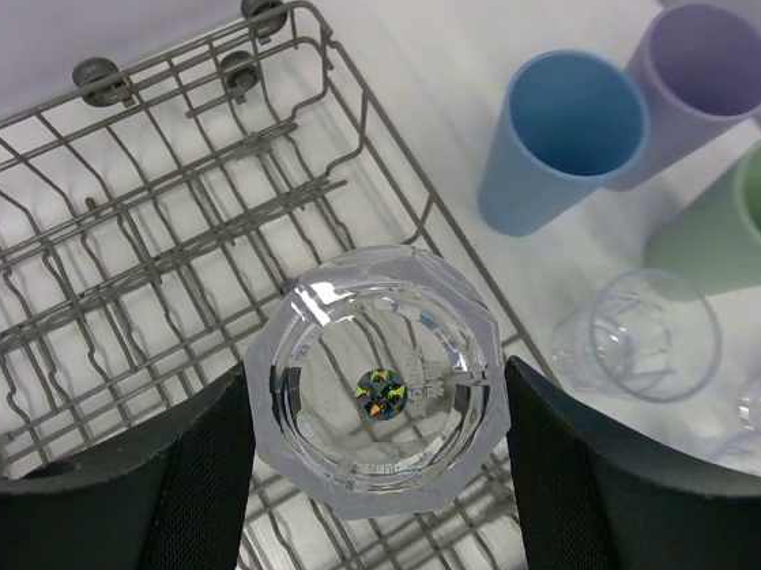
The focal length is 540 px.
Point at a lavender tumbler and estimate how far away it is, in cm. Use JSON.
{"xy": [700, 65], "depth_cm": 36.3}
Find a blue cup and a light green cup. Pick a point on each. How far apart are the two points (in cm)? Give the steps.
Blue cup: at (573, 127), depth ≈ 36.4 cm
Light green cup: at (746, 236), depth ≈ 30.6 cm
Gap in the image plane ≈ 11.5 cm
Depth gap = 36.4 - 30.6 = 5.8 cm
Total distance = sqrt(gap in the image plane^2 + depth gap^2) = sqrt(11.5^2 + 5.8^2) = 12.9 cm
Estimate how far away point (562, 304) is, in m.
0.417
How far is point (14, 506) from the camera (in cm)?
5.0
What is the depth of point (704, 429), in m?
0.401
